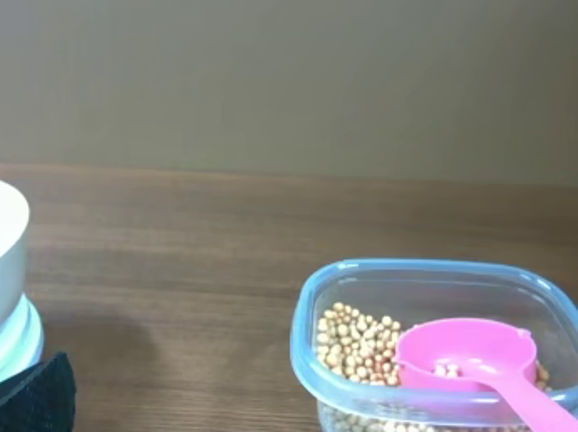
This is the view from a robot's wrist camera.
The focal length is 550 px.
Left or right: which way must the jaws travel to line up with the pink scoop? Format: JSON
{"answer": "right"}
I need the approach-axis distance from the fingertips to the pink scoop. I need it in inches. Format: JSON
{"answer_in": 6.9}
